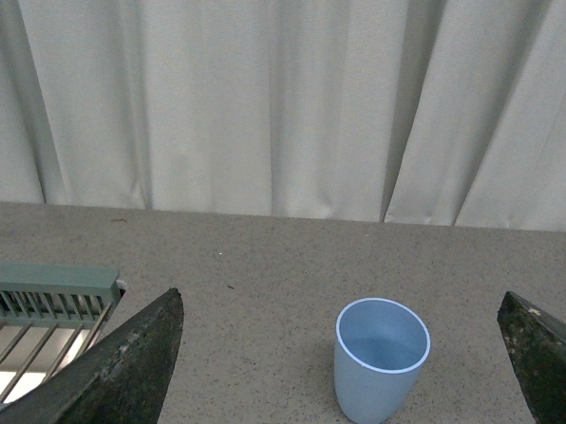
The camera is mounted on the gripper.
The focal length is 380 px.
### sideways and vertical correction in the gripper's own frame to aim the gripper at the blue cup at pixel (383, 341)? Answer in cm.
6.9 to the right, then 20.6 down

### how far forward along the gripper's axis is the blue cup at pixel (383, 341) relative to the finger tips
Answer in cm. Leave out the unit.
19.0

